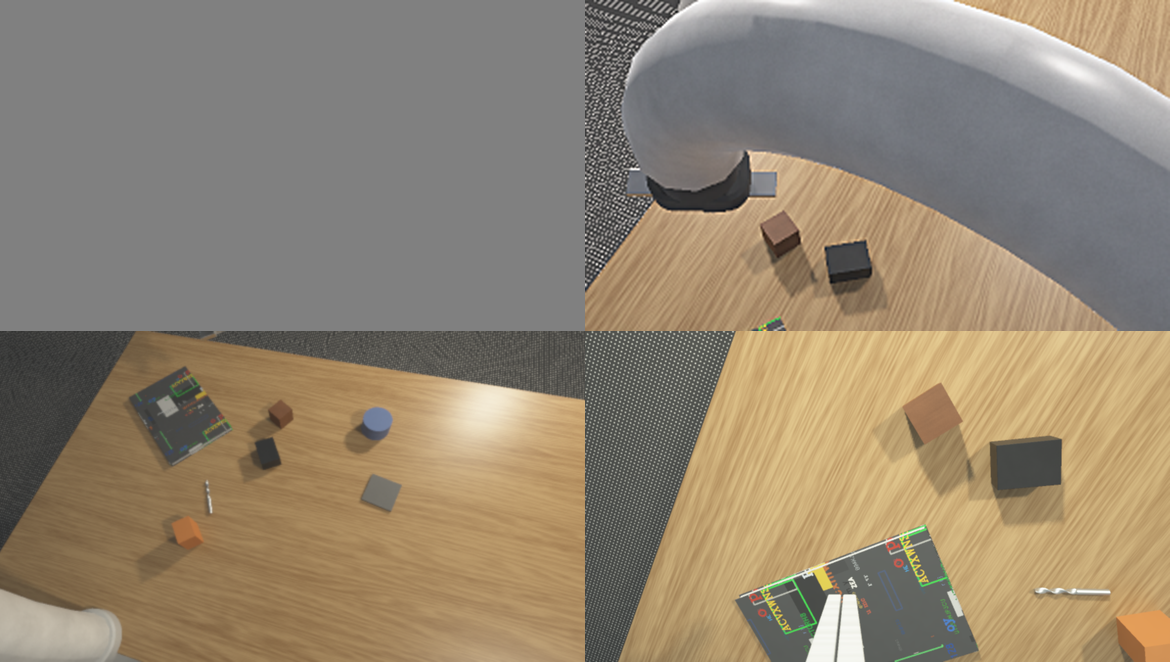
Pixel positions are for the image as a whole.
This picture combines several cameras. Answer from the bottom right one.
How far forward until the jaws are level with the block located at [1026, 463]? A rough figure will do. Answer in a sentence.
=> The remaining forward travel before the fingers are even with the block located at [1026, 463] is 15 cm.
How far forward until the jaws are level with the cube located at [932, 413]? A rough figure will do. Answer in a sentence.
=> The remaining forward travel before the fingers are even with the cube located at [932, 413] is 16 cm.
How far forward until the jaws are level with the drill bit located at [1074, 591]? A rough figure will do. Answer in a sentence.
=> The remaining forward travel before the fingers are even with the drill bit located at [1074, 591] is 14 cm.
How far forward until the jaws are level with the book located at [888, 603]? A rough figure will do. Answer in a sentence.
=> The remaining forward travel before the fingers are even with the book located at [888, 603] is 15 cm.
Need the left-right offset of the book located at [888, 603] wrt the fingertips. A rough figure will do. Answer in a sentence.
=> To be in line with the book located at [888, 603], the fingertips should slide 3 cm right.
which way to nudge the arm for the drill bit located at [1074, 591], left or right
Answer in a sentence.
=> The side of the gripper that the drill bit located at [1074, 591] is on is the right.
